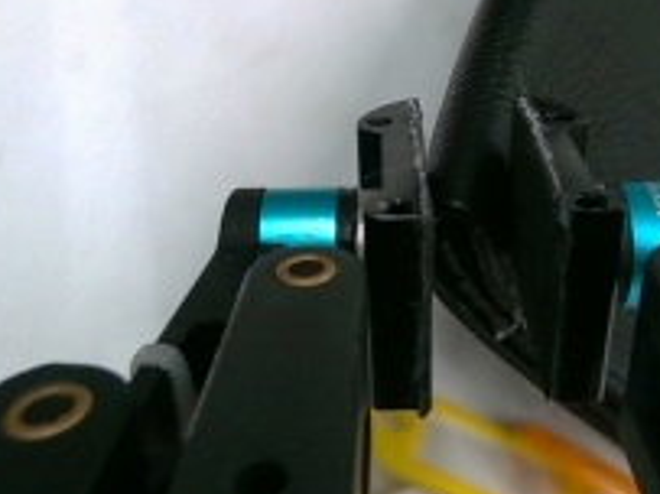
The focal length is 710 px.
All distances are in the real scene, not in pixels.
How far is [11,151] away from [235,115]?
0.047 m

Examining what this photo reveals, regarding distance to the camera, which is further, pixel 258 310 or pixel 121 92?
pixel 121 92

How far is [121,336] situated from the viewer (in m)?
0.137

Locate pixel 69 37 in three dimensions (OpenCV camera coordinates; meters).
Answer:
(-0.059, -0.048, 0.166)

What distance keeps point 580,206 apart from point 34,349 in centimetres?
9.9

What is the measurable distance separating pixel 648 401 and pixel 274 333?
43mm

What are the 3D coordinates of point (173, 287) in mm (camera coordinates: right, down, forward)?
(-30, 8, 143)

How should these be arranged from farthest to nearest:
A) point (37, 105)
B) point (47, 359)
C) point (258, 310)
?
point (37, 105), point (47, 359), point (258, 310)

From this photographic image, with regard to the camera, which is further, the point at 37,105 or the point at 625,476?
the point at 37,105

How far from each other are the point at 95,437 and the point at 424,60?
0.147 metres

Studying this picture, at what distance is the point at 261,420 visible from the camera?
0.189ft

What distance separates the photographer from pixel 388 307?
0.089 metres

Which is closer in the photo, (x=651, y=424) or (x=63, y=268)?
(x=651, y=424)

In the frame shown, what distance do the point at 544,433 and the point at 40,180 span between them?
113 mm

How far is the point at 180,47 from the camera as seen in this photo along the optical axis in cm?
17.0

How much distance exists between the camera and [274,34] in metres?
0.178

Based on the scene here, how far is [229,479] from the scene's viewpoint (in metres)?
0.053

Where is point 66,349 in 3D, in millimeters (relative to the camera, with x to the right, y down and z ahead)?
(-47, 18, 134)

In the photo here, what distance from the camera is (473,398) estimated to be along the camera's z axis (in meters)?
0.141

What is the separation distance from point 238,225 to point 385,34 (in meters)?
0.110

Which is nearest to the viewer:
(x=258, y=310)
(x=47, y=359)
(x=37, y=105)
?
(x=258, y=310)

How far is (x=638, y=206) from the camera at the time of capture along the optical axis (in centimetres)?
8.4

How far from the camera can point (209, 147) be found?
15.9 cm
